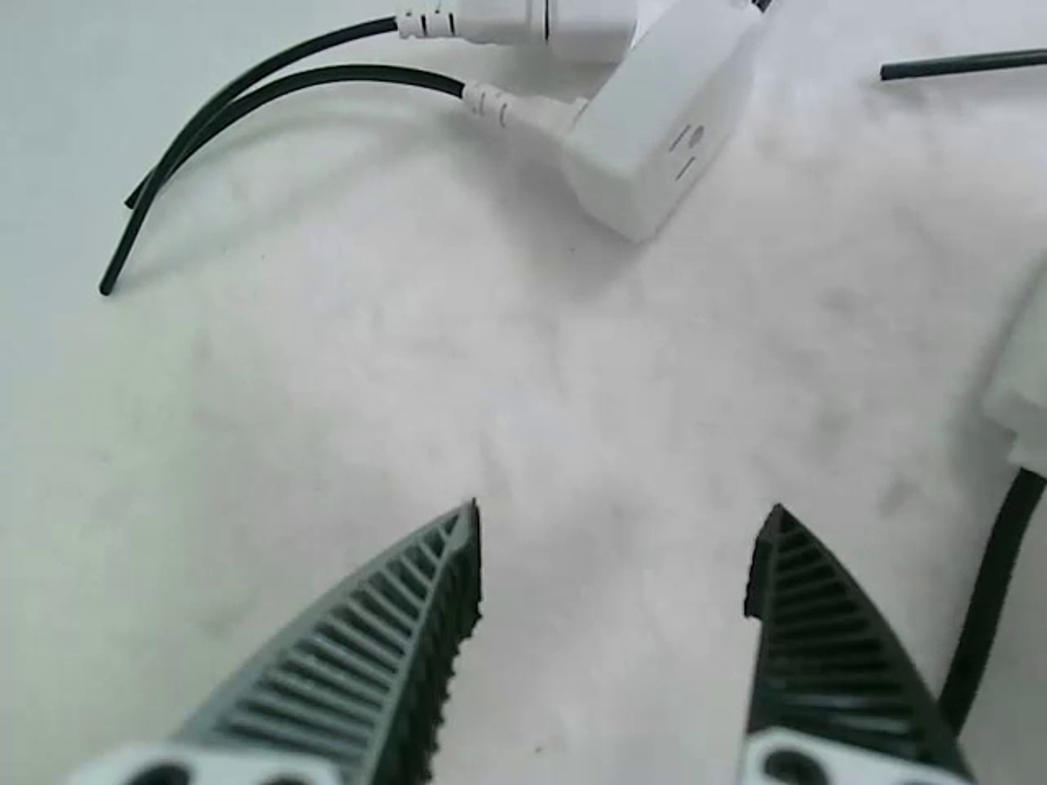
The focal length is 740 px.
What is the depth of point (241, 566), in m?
0.17
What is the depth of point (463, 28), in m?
0.17
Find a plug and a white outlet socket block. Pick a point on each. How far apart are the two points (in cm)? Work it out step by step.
Plug: at (583, 31), depth ≈ 15.8 cm
White outlet socket block: at (660, 121), depth ≈ 14.3 cm
Offset in the image plane ≈ 2.7 cm
Depth offset = 15.8 - 14.3 = 1.5 cm
Total distance = √(offset in the image plane² + depth offset²) = √(2.7² + 1.5²) = 3.1 cm
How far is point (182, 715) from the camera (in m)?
0.17
